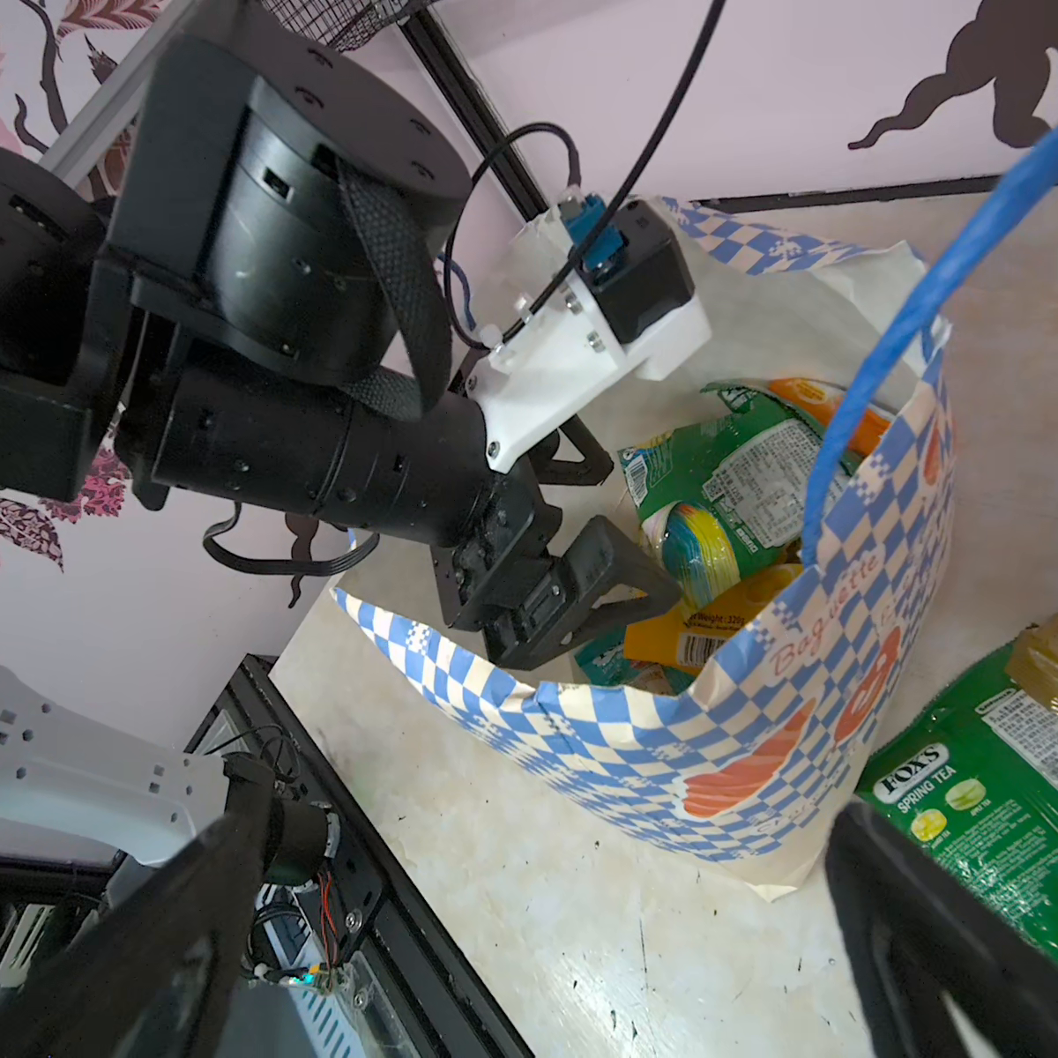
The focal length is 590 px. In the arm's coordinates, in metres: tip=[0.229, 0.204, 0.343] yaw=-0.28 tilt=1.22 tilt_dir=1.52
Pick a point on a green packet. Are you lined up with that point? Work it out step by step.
Green packet: pixel (719, 475)
Going straight down, the gripper lands at: (879, 980)
Error right in the picture ≈ 0.002 m
Error up in the picture ≈ 0.228 m
Picture right, in the arm's axes = (cos(yaw), sin(yaw)) = (cos(-0.28), sin(-0.28)) = (0.961, -0.276)
Picture up, in the arm's axes = (-sin(yaw), cos(yaw)) = (0.276, 0.961)
Move = error right · picture right + error up · picture up = 0.002 · (0.961, -0.276) + 0.228 · (0.276, 0.961) = (0.065, 0.219) m
Target = tip + move = (0.229, 0.204) + (0.065, 0.219) = (0.294, 0.423) m
Length of the move = √(0.065² + 0.219²) = 0.228 m
Lined up (within 0.02 m)? 0.228 ≥ 0.02, so no
